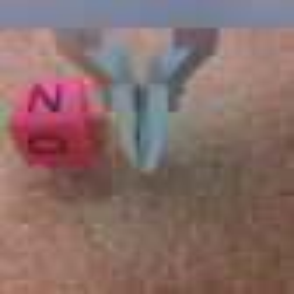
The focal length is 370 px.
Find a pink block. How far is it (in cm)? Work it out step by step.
Position in the image: (54, 120)
Edge pixels: (50, 78), (50, 162)
Span in pixels = 162 - 78 = 84 px
Real span ≈ 4.5 cm
Depth = focal length × real span / span in pixels = 370 × 4.5 / 84 = 19.8 cm
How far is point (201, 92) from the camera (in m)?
0.238
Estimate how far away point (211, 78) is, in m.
0.246
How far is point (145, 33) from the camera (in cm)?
27.8
